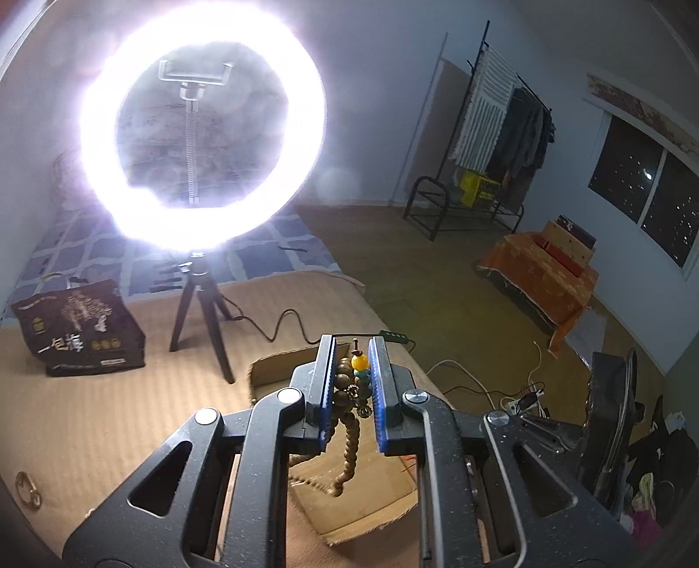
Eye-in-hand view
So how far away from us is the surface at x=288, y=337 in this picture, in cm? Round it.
47 centimetres
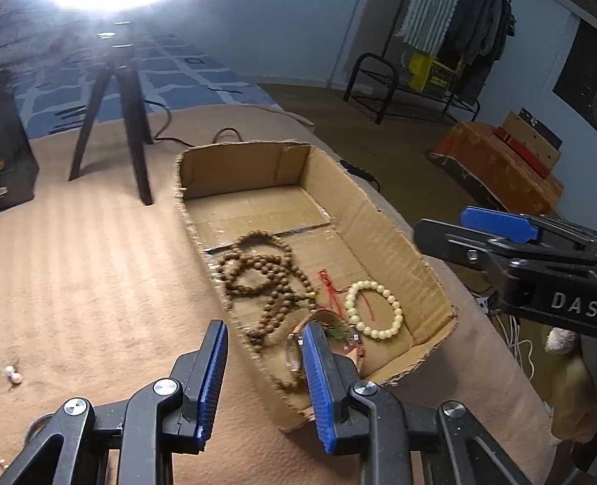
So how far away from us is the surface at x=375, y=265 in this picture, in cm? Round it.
31 centimetres
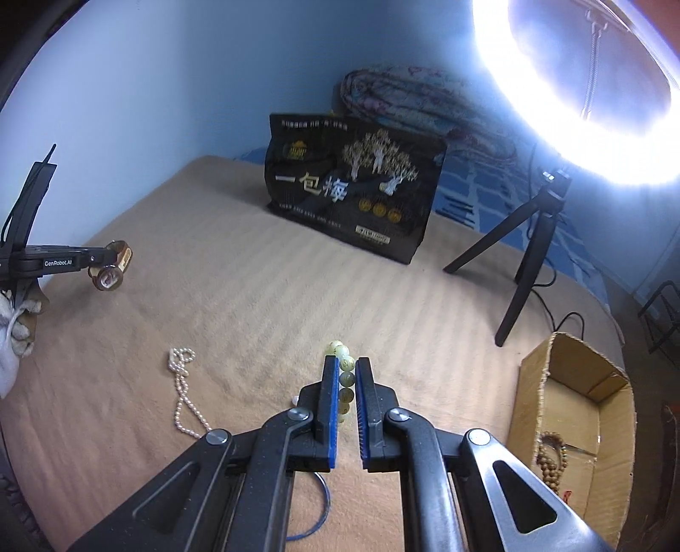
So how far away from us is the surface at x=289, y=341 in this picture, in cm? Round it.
24 centimetres
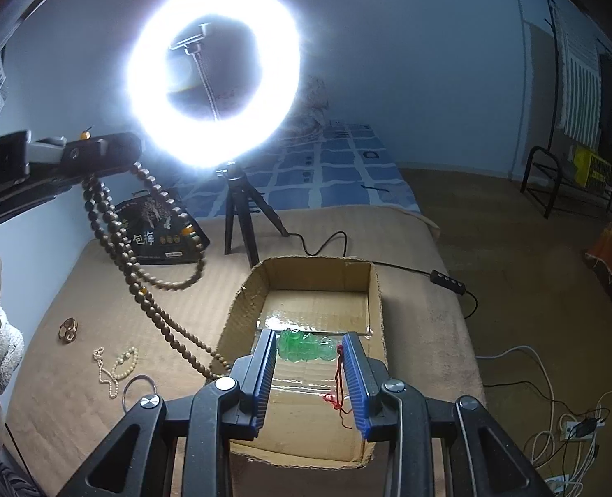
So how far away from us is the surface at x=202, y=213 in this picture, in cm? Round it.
68 centimetres
